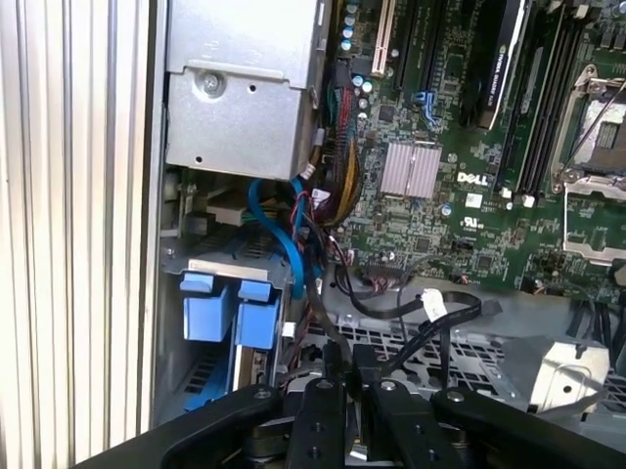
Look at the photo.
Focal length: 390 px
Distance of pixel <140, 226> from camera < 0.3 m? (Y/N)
Y.
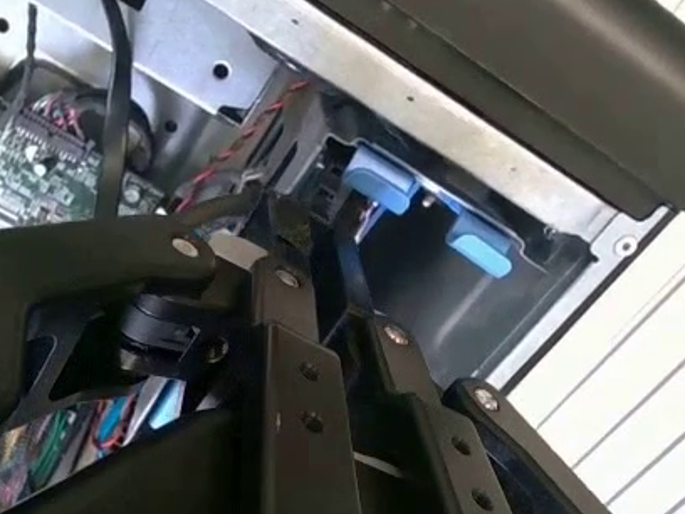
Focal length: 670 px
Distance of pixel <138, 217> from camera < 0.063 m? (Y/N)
N.
